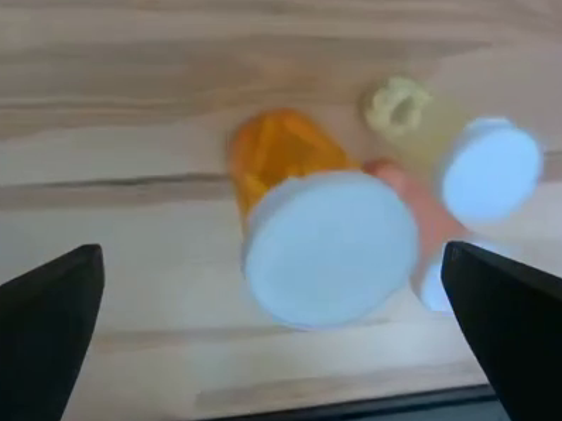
Measured in the wrist cam image, the large white cap located at [319, 238]'s vertical distance from the end effector's aim line is 0.6 cm up.
Relative to where the jaws point in the wrist view, the smaller white-capped bottle located at [487, 174] is 1.9 cm up.
Depth-wise, along the approach, the smaller white-capped bottle located at [487, 174] lies in front of the fingers by 1.2 cm.
